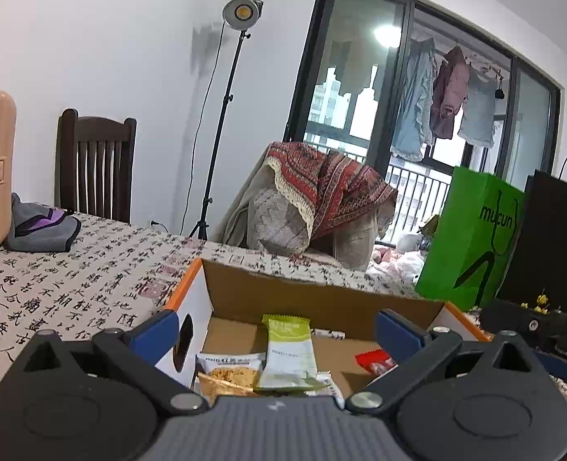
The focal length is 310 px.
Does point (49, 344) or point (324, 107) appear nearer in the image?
point (49, 344)

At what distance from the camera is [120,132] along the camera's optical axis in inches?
35.87

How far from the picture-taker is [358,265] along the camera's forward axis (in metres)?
1.245

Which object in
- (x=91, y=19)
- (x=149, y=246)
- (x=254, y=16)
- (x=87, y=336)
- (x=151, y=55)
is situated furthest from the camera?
(x=254, y=16)

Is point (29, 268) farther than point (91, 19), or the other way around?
point (91, 19)

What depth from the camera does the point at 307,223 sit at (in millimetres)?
1031

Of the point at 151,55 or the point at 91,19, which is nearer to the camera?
the point at 91,19

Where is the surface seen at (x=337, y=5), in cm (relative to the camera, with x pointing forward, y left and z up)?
(170.9, -38.4, 156.5)

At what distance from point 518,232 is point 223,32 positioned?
1693 mm

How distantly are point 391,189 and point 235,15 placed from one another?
116.7 cm

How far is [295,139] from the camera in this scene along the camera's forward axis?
6.200 feet

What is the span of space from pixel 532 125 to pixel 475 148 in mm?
1383

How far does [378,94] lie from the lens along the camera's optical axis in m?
1.946

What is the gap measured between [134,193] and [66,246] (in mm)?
897

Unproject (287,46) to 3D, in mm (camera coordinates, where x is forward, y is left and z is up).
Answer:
(1635, -26, 1117)

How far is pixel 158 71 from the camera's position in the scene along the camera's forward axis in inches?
43.90

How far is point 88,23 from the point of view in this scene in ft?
1.828

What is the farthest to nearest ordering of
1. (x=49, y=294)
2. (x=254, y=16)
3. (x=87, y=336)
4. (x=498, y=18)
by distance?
(x=498, y=18), (x=254, y=16), (x=49, y=294), (x=87, y=336)

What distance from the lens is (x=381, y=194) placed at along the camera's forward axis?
3.686ft

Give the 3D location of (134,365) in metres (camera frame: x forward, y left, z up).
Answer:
(0.070, 0.040, -0.036)

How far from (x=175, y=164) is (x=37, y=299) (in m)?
1.525

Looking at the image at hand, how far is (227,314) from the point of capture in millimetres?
352

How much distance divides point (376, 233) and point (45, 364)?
123.0cm
